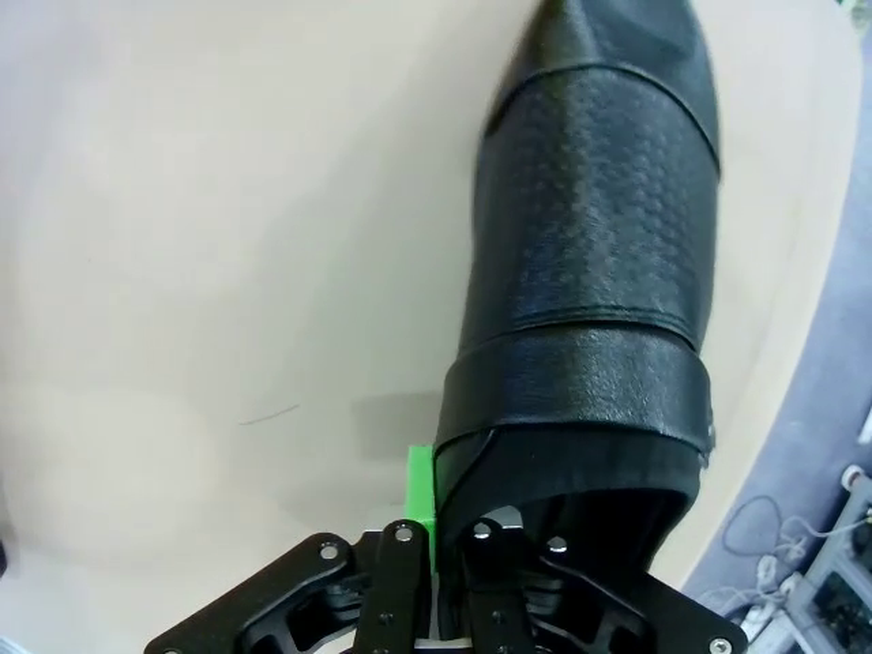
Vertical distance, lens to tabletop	18.0 cm
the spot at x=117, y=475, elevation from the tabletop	0.0 cm
